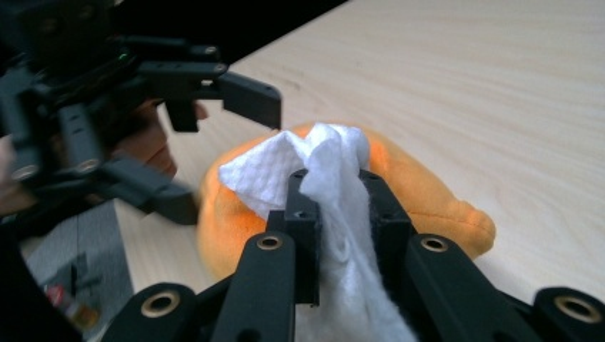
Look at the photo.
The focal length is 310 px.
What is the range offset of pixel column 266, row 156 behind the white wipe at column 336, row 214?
Depth difference is 2.9 cm.
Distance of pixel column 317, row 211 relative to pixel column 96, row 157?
It's about 10.4 cm.
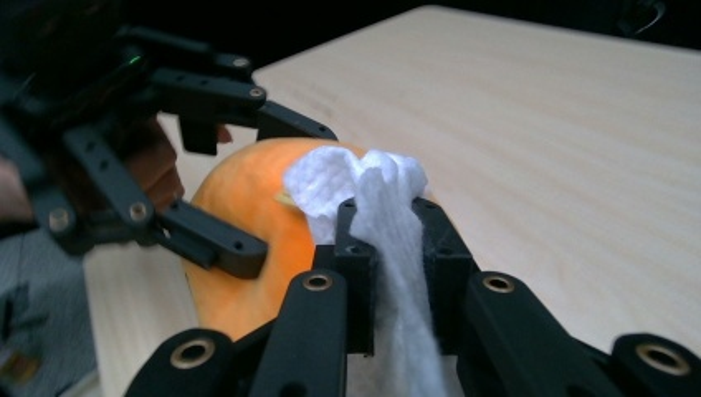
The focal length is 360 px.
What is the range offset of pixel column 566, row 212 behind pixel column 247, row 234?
Depth difference is 13.9 cm.
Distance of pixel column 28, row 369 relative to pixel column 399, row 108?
It's about 125.4 cm.
